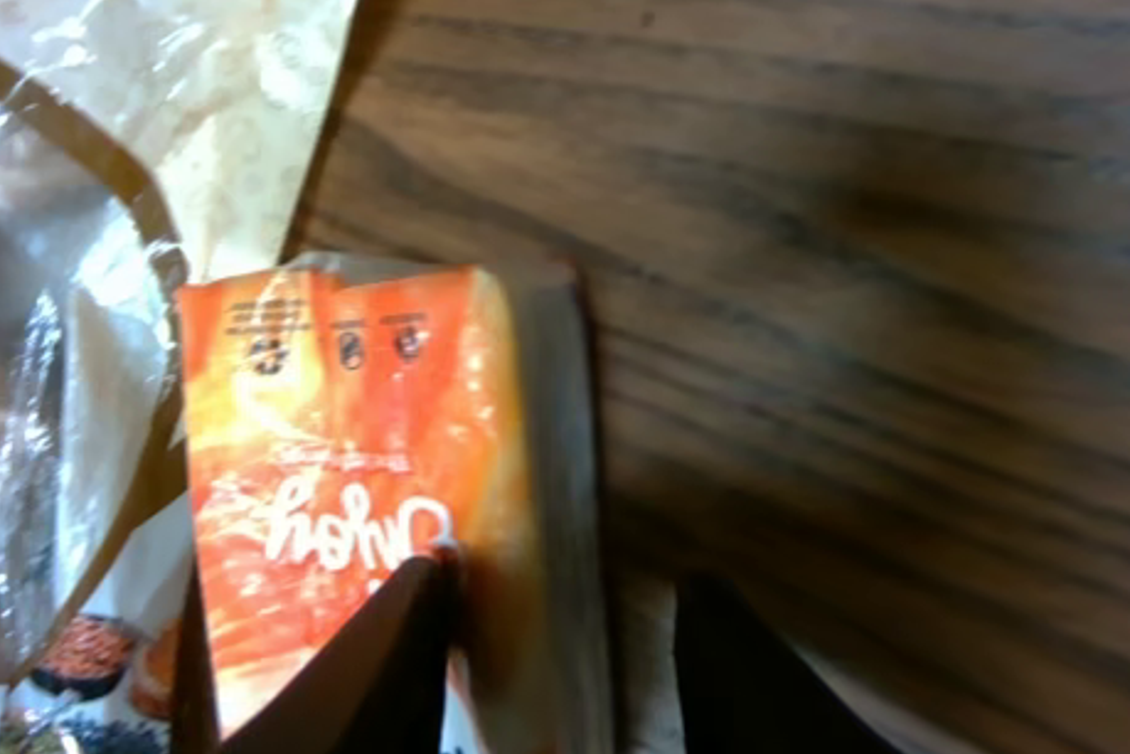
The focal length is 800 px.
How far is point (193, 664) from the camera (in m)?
0.141
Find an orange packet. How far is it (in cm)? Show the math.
Location: (392, 434)
Edge pixels: (195, 523), (593, 496)
Apparent span = √((593 − 195)² + (523 − 496)²) = 399 px
Real span ≈ 5.1 cm
Distance = focal length × real span ÷ apparent span = 800 × 5.1 ÷ 399 = 10.2 cm
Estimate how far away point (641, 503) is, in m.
0.107
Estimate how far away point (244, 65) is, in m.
0.113
